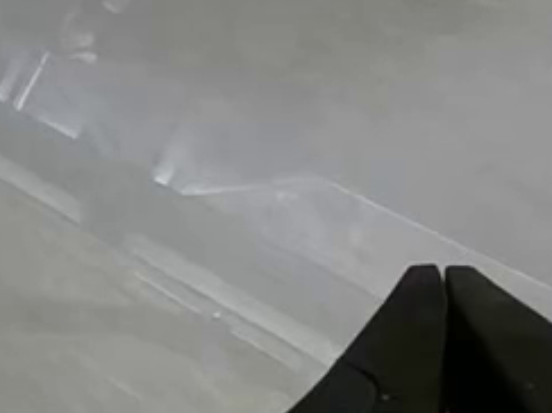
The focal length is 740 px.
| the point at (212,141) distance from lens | 298 mm |
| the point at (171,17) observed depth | 319 mm |
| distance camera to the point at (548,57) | 247 mm |
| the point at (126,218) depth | 308 mm |
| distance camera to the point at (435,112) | 261 mm |
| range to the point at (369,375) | 71 mm |
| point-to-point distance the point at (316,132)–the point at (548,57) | 89 mm |
